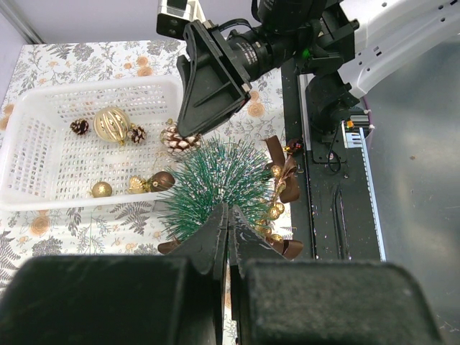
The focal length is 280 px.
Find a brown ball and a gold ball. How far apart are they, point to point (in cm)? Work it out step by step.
Brown ball: at (162, 181), depth ≈ 55.3 cm
Gold ball: at (101, 190), depth ≈ 56.5 cm
Difference across the image ≈ 12.7 cm
Depth difference = 56.5 - 55.3 = 1.2 cm
Straight-line distance = √(difference across the image² + depth difference²) = √(12.7² + 1.2²) = 12.8 cm
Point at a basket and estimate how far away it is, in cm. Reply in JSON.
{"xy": [52, 165], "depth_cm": 63.1}
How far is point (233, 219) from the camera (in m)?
0.12
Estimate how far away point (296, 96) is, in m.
0.67
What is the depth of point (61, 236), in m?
0.57
